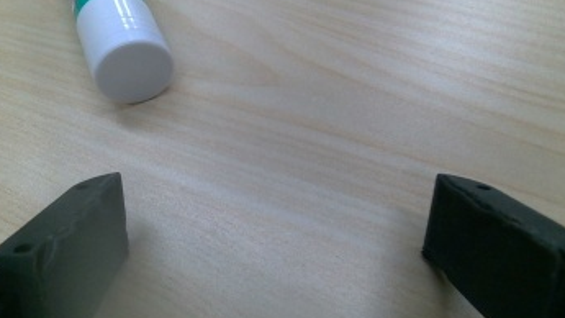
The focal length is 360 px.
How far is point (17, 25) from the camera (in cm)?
14.6
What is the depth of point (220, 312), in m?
0.094
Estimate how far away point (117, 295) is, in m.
0.096
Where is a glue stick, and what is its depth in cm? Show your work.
Location: (122, 38)
Edges: (83, 43), (155, 22)
Size in pixels = √((155 − 83)² + (43 − 22)²) = 75 px
Real size ≈ 2.4 cm
Distance = focal length × real size ÷ size in pixels = 360 × 2.4 ÷ 75 = 11.5 cm
